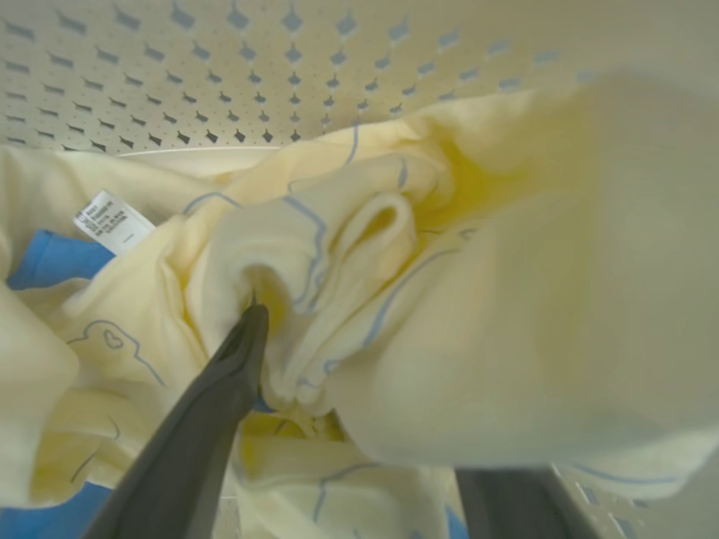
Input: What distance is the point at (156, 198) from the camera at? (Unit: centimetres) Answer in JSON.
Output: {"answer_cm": 15.0}
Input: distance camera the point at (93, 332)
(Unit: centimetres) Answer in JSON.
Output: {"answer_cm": 13.6}
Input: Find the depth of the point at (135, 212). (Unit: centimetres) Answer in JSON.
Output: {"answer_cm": 14.4}
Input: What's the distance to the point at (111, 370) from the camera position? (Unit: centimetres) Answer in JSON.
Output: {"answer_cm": 13.6}
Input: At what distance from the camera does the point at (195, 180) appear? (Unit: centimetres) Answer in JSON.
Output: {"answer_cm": 15.3}
